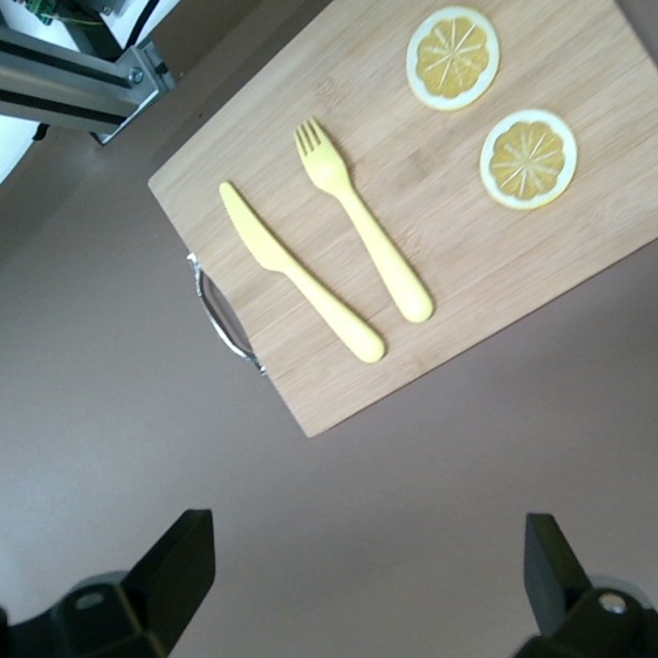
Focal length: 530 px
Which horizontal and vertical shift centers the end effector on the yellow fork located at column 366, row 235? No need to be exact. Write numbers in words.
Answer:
sixteen millimetres left, one hundred two millimetres up
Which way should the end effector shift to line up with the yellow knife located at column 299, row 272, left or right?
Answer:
left
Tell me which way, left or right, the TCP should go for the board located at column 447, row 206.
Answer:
right
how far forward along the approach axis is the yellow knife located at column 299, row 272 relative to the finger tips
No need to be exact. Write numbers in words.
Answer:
two hundred thirty millimetres
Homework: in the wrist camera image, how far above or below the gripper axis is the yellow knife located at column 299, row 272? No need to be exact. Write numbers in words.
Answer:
seventy-six millimetres up
